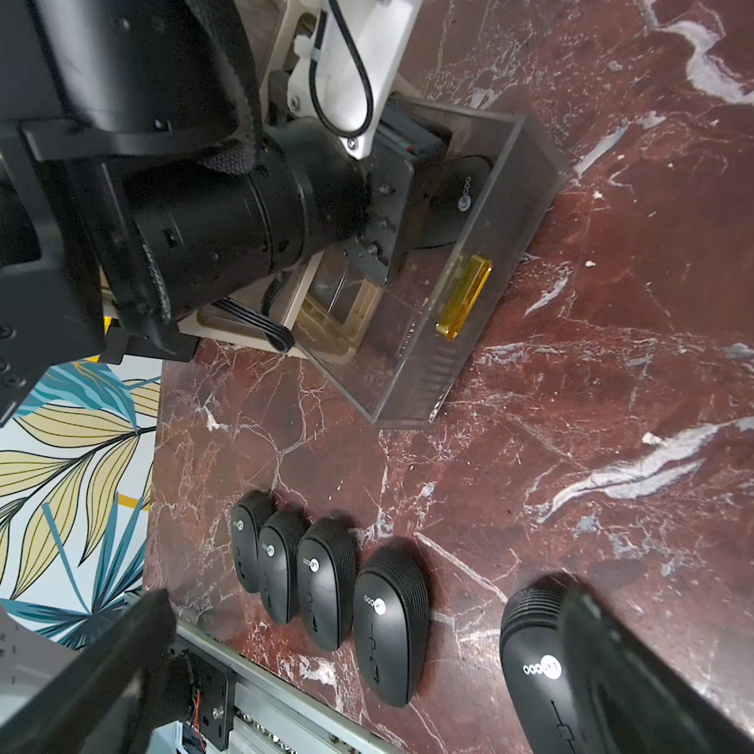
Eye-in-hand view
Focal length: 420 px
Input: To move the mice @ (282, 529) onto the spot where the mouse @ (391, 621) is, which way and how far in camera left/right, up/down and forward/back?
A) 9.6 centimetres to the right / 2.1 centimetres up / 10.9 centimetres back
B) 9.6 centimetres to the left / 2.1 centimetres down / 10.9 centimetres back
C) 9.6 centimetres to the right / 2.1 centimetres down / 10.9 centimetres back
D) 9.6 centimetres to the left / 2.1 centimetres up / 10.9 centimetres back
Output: C) 9.6 centimetres to the right / 2.1 centimetres down / 10.9 centimetres back
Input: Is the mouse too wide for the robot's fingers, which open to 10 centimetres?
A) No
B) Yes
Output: A) No
